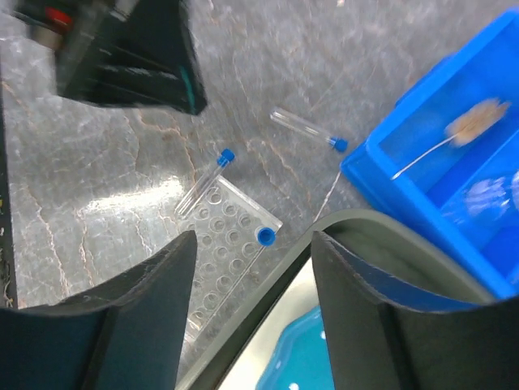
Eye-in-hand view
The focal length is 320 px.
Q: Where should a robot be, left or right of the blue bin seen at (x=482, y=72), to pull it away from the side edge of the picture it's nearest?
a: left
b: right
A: a
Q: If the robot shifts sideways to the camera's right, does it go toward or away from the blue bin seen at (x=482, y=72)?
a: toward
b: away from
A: a
